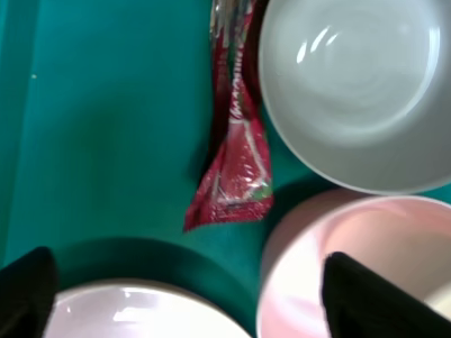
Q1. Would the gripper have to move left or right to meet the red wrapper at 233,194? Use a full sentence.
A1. Measured against the claw, the red wrapper at 233,194 lies right.

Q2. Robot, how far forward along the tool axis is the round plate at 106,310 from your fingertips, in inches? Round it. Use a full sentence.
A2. To be level with the round plate at 106,310, the gripper must still advance 3 in.

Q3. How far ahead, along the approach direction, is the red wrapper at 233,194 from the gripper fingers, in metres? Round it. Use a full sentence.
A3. Along where the gripper points, the separation between its tips and the red wrapper at 233,194 is 0.08 m.

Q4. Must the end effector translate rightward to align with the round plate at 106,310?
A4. No

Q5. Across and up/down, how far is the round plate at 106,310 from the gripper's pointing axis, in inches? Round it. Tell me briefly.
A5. Shift 2 in left and 4 in down.

